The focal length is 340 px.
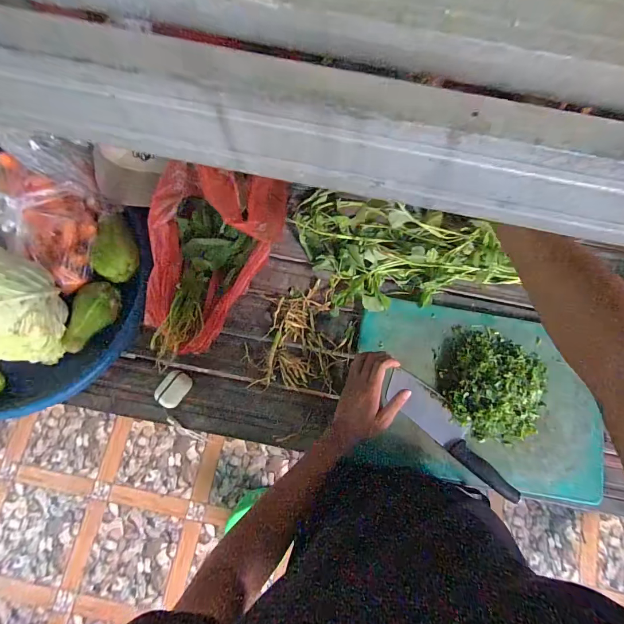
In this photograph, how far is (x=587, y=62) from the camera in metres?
0.19

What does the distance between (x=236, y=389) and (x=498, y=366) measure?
0.46 meters

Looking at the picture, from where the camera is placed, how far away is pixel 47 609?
4.445 feet

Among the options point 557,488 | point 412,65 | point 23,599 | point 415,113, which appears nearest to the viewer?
point 415,113

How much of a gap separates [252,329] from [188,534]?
121.7cm

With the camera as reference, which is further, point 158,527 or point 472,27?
point 158,527

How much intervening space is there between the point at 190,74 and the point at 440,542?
57.4cm

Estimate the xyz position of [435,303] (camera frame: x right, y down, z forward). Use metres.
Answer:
(0.239, -0.015, 0.635)

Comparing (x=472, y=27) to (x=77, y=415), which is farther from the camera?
(x=77, y=415)

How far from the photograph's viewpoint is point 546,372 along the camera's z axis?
1.896 feet

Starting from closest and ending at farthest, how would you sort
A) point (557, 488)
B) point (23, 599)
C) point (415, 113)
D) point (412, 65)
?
point (415, 113)
point (412, 65)
point (557, 488)
point (23, 599)

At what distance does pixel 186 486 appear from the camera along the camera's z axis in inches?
56.88

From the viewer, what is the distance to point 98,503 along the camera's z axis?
144.5 centimetres

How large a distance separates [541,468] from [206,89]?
2.282 ft

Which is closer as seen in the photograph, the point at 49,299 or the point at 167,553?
the point at 49,299

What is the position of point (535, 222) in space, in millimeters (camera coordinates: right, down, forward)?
(163, -64, 237)

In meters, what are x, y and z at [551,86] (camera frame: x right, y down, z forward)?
(0.153, -0.142, 0.210)

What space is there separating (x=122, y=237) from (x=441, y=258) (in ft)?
1.89

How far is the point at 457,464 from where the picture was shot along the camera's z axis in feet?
1.81

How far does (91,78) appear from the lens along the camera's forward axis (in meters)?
0.21

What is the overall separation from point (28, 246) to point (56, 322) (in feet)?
0.45

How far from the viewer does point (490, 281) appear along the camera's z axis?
0.63m

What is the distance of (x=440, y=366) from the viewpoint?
0.59m
